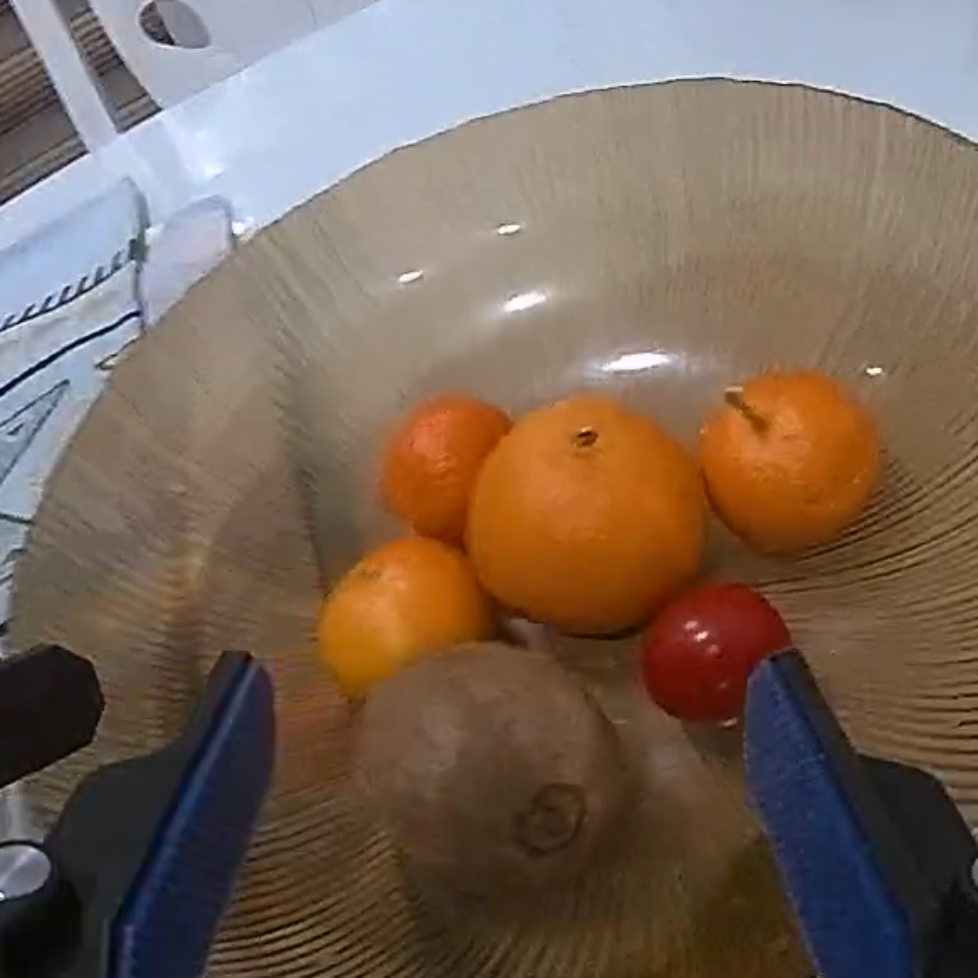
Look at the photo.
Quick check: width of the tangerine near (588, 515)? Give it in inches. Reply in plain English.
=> The tangerine near (588, 515) has a width of 2.2 inches.
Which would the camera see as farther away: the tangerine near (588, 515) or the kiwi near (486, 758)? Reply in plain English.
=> Ranking the tangerine near (588, 515) and the kiwi near (486, 758) by depth, the farther comes out as the tangerine.
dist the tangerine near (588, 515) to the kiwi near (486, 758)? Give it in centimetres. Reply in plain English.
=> Taking depth into account, the tangerine near (588, 515) and the kiwi near (486, 758) are 6.2 centimetres apart.
